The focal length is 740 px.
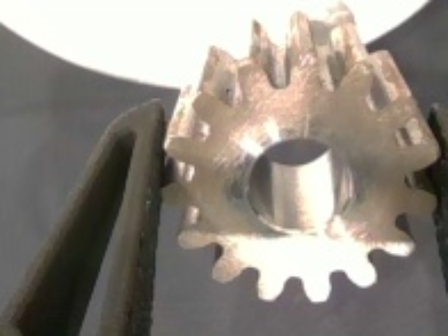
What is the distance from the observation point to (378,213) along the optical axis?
11.3 cm

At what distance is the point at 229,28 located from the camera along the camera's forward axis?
167 millimetres

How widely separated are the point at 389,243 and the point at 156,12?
7.9 cm

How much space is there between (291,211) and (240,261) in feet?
0.04

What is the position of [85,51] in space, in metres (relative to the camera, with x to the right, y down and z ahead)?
(-0.031, -0.026, 0.168)

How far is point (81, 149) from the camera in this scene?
0.607ft

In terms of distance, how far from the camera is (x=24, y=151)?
0.18 metres

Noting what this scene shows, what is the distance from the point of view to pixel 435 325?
212mm

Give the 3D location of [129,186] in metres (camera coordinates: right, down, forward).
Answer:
(-0.013, 0.002, 0.099)

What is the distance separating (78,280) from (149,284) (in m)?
0.01

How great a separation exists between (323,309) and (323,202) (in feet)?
0.32

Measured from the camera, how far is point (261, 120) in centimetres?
10.6

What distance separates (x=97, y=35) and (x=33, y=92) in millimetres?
24

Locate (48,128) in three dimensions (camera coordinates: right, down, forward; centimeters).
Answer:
(-4.3, -1.0, 18.2)

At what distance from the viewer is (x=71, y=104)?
0.18 meters

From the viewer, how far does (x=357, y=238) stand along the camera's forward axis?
0.12 m

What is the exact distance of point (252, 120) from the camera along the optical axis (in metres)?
0.11
